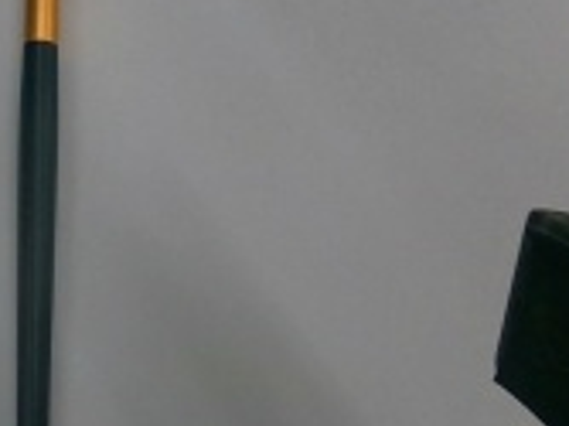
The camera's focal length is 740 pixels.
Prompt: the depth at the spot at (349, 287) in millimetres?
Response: about 159 mm

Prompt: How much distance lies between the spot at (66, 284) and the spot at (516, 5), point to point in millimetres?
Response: about 121 mm

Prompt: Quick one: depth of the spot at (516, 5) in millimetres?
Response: about 187 mm

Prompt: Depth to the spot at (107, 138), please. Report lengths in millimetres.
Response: about 155 mm

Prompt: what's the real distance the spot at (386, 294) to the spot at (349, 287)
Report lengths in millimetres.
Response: about 8 mm

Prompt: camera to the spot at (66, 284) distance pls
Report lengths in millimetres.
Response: about 145 mm

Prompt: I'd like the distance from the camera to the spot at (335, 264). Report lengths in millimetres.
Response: about 160 mm

